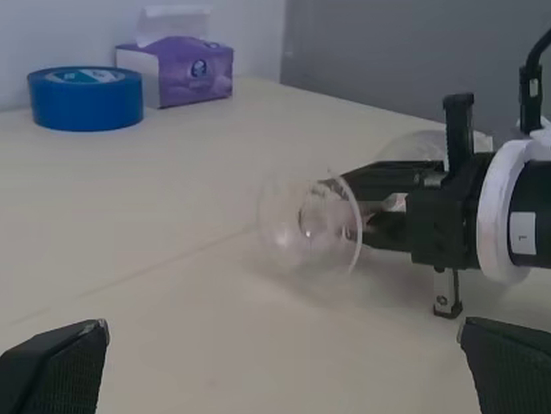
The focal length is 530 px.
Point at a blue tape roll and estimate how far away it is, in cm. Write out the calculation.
Position in the image: (75, 99)
Opposite edges: (32, 99), (141, 99)
Apparent span = 141 - 32 = 109 px
True span ≈ 11.2 cm
Depth = focal length × true span / apparent span = 530 × 11.2 / 109 = 54.5 cm
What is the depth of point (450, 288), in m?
0.267
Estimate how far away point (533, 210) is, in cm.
22.1
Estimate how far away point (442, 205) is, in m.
0.241
